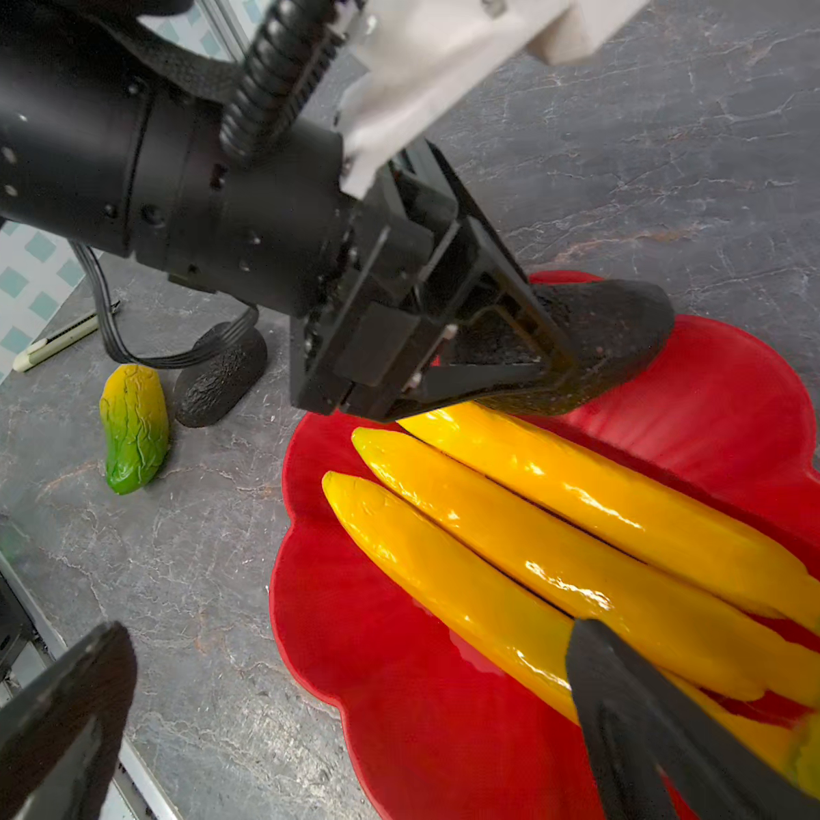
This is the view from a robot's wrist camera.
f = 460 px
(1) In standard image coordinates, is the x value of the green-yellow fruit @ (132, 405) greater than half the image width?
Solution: no
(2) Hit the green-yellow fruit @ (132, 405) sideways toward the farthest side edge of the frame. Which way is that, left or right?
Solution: right
